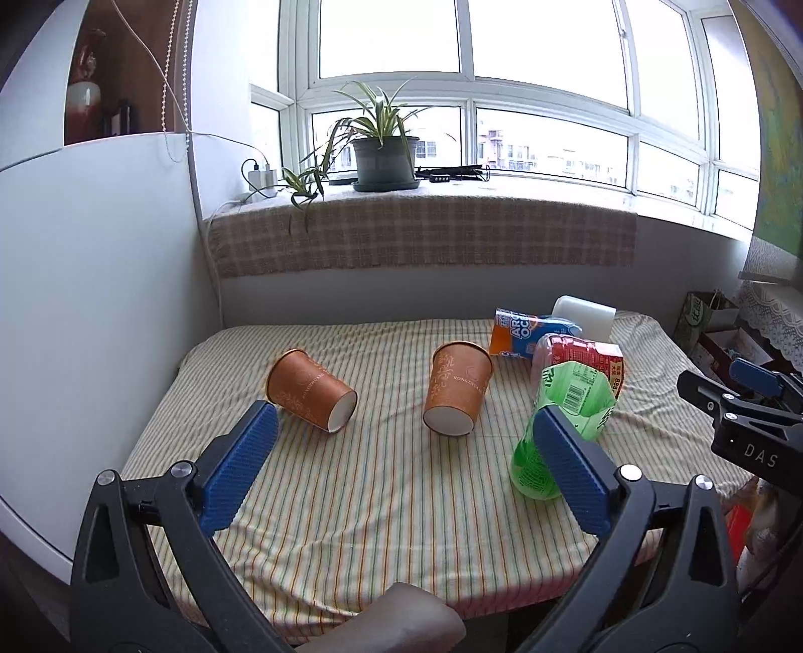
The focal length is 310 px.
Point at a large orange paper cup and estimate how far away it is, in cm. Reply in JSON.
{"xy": [461, 365], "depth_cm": 30.7}
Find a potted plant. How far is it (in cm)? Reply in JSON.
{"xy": [377, 134], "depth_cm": 54.8}
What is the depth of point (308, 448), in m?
0.29
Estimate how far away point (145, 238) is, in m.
0.37
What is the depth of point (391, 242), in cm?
55.0
